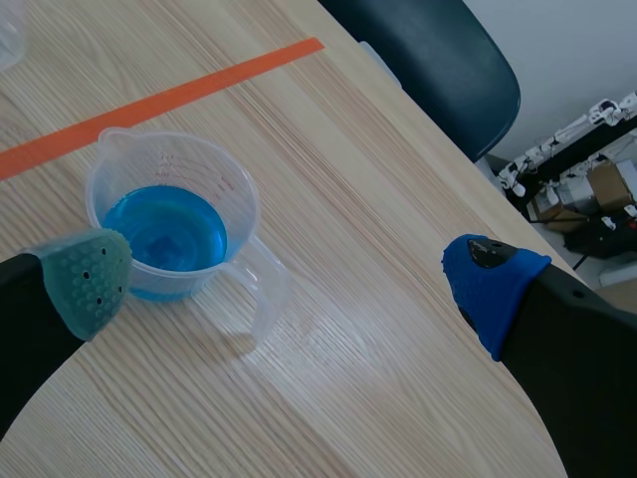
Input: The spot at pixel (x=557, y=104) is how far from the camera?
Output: 1497 mm
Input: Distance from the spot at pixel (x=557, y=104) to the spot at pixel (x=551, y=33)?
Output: 321 mm
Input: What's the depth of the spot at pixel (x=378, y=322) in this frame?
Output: 358 mm
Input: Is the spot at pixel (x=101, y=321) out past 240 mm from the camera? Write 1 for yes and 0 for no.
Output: 0
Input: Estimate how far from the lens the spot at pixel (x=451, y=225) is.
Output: 463 mm
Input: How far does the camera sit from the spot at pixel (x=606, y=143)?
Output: 1555 mm
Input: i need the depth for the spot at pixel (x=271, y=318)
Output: 311 mm
